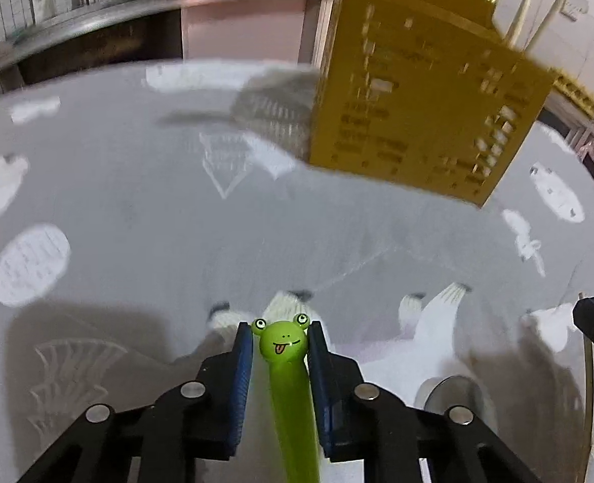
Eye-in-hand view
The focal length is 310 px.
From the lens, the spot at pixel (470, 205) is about 22 cm away.
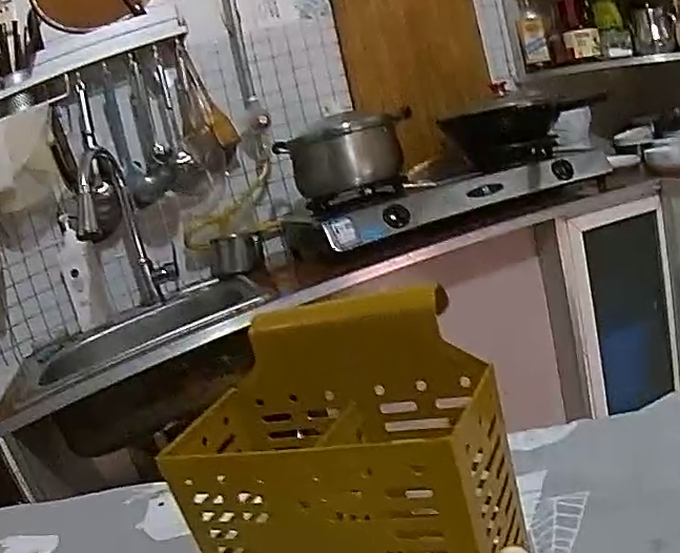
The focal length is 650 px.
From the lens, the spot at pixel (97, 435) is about 116 cm away.
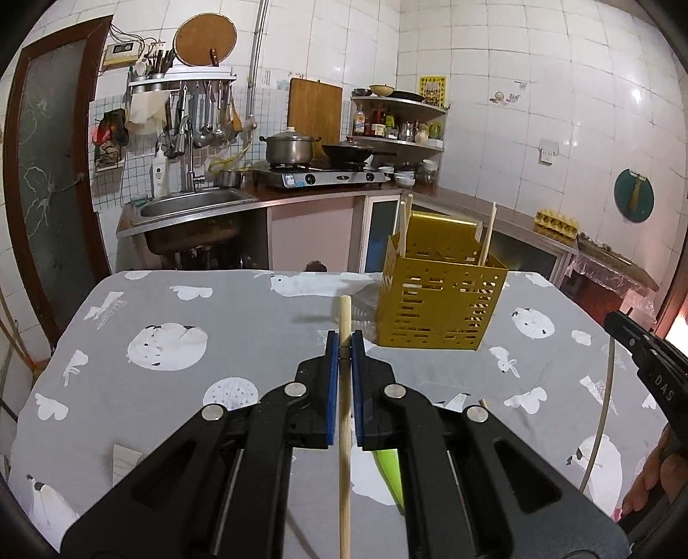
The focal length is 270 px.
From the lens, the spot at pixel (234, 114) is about 118 cm away.
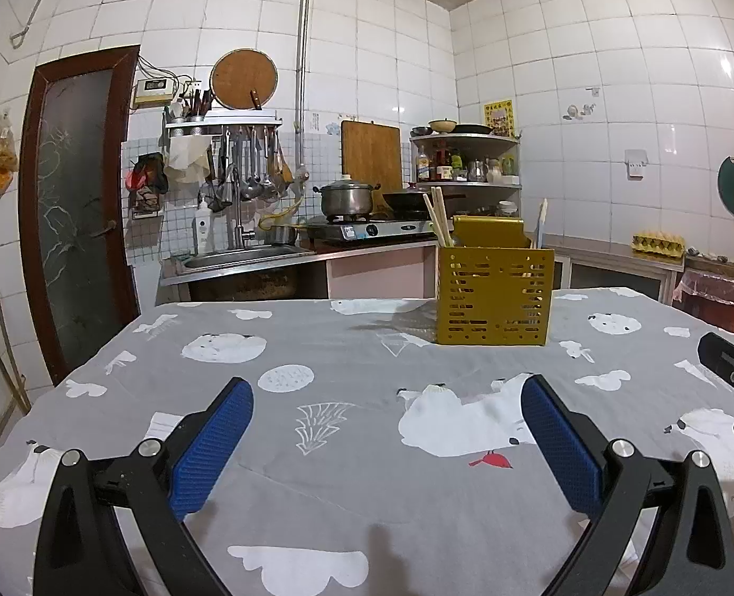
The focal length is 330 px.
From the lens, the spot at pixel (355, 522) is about 17 cm away.
